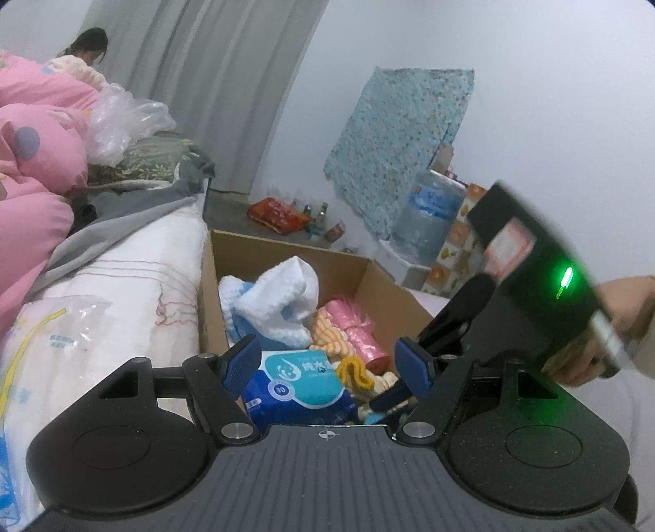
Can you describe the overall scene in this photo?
A black gripper faces an open cardboard box holding cloths, a blue packet and a pink roll. A bed with pink bedding is on the left, and a hand beside a black device with a glowing light is on the right. A large water bottle and a patterned cloth are near the white wall behind.

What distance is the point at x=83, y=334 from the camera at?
It's about 156 mm away.

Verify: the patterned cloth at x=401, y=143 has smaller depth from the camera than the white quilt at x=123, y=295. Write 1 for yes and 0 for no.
0

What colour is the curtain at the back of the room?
The curtain is grey.

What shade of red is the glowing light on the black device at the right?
It's green, not red.

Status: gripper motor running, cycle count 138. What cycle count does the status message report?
138 cycles

